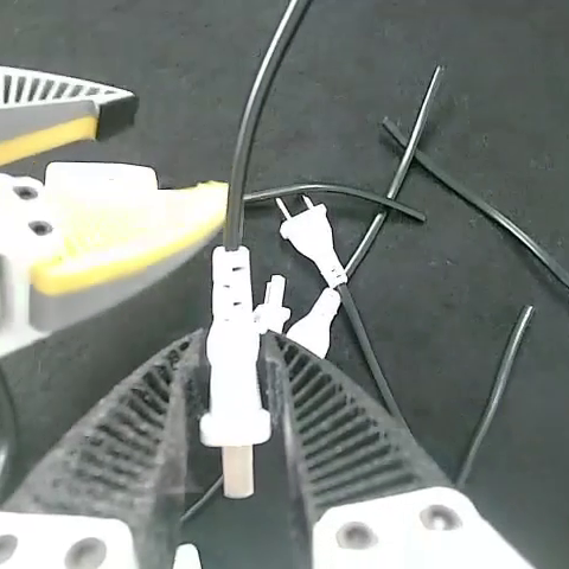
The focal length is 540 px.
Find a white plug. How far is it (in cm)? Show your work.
Position in the image: (227, 292)
Opposite edges: (235, 251), (235, 497)
Size in pixels = 497 - 251 = 246 px
True size ≈ 6.1 cm
Depth = focal length · true size / size in pixels = 540 · 6.1 / 246 = 13.4 cm
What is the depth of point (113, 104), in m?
0.169
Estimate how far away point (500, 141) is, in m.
0.290
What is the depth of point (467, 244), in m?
0.272
